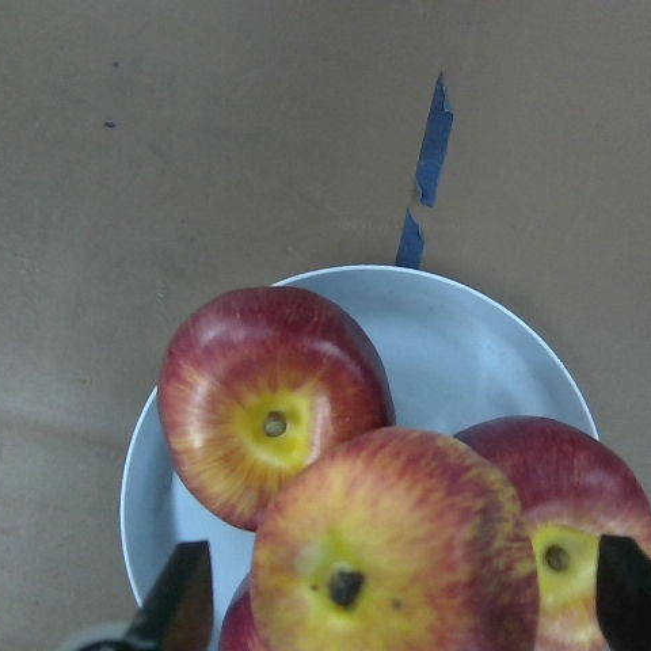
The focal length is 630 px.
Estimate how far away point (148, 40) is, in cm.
24.6
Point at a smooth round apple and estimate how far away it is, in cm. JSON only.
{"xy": [271, 379], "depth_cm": 18.1}
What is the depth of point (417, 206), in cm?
25.2
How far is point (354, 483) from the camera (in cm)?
14.1
